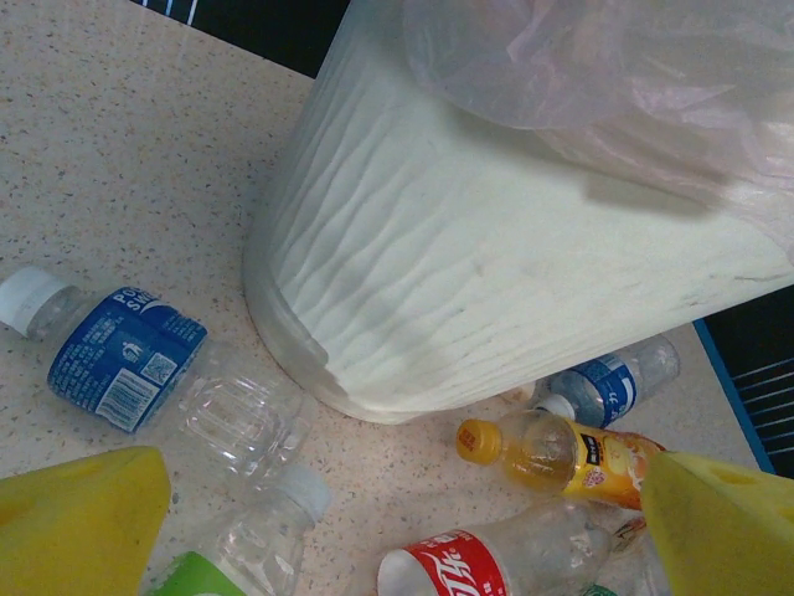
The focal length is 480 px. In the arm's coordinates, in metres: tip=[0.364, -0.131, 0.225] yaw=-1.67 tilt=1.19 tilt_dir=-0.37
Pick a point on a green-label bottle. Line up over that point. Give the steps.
Green-label bottle: pixel (237, 546)
Going straight down, the gripper lands at: (195, 563)
Error right in the image: about 0.015 m
Error up in the image: about 0.008 m
Image right, in the arm's axes = (cos(yaw), sin(yaw)) = (cos(-1.67), sin(-1.67)) = (-0.099, -0.995)
Image up, in the arm's axes = (-sin(yaw), cos(yaw)) = (0.995, -0.099)
Move = error right * image right + error up * image up = 0.015 * (-0.099, -0.995) + 0.008 * (0.995, -0.099) = (0.006, -0.016) m
Goal = tip + move = (0.364, -0.131) + (0.006, -0.016) = (0.370, -0.147) m
Distance to move = sqrt(0.006^2 + (-0.016)^2) = 0.017 m
Lined up to begin with (within 0.02 m)? 0.017 < 0.02, so yes
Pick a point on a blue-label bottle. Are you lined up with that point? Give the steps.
Blue-label bottle: pixel (125, 354)
Going straight down, the gripper lands at: (195, 563)
Error right in the image: about -0.054 m
Error up in the image: about 0.080 m
Image right, in the arm's axes = (cos(yaw), sin(yaw)) = (cos(-1.67), sin(-1.67)) = (-0.099, -0.995)
Image up, in the arm's axes = (-sin(yaw), cos(yaw)) = (0.995, -0.099)
Move = error right * image right + error up * image up = -0.054 * (-0.099, -0.995) + 0.080 * (0.995, -0.099) = (0.085, 0.046) m
Goal = tip + move = (0.364, -0.131) + (0.085, 0.046) = (0.449, -0.085) m
Distance to move = sqrt(0.085^2 + 0.046^2) = 0.097 m
Lined up (within 0.02 m)? 0.097 >= 0.02, so no
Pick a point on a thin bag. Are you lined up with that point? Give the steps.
Thin bag: pixel (620, 75)
Going straight down, the gripper lands at: (195, 563)
Error right in the image: about 0.019 m
Error up in the image: about 0.076 m
Image right, in the arm's axes = (cos(yaw), sin(yaw)) = (cos(-1.67), sin(-1.67)) = (-0.099, -0.995)
Image up, in the arm's axes = (-sin(yaw), cos(yaw)) = (0.995, -0.099)
Move = error right * image right + error up * image up = 0.019 * (-0.099, -0.995) + 0.076 * (0.995, -0.099) = (0.074, -0.026) m
Goal = tip + move = (0.364, -0.131) + (0.074, -0.026) = (0.438, -0.157) m
Distance to move = sqrt(0.074^2 + (-0.026)^2) = 0.078 m
Lined up (within 0.02 m)? 0.078 >= 0.02, so no
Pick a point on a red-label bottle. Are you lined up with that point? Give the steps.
Red-label bottle: pixel (491, 568)
Going straight down, the gripper lands at: (195, 563)
Error right in the image: about 0.159 m
Error up in the image: about 0.010 m
Image right, in the arm's axes = (cos(yaw), sin(yaw)) = (cos(-1.67), sin(-1.67)) = (-0.099, -0.995)
Image up, in the arm's axes = (-sin(yaw), cos(yaw)) = (0.995, -0.099)
Move = error right * image right + error up * image up = 0.159 * (-0.099, -0.995) + 0.010 * (0.995, -0.099) = (-0.006, -0.159) m
Goal = tip + move = (0.364, -0.131) + (-0.006, -0.159) = (0.358, -0.290) m
Distance to move = sqrt((-0.006)^2 + (-0.159)^2) = 0.159 m
Lined up (within 0.02 m)? 0.159 >= 0.02, so no
